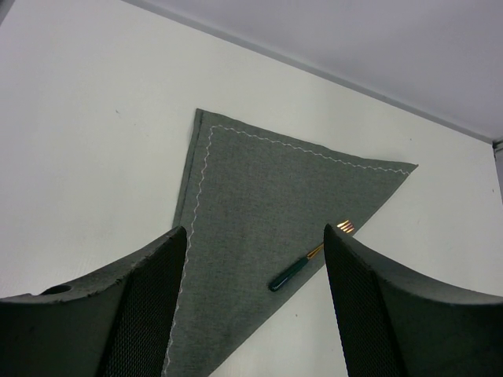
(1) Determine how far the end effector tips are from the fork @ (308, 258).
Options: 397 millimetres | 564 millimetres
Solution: 397 millimetres
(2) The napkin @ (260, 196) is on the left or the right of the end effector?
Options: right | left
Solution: right
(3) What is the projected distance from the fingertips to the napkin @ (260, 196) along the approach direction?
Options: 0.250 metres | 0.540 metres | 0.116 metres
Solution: 0.250 metres
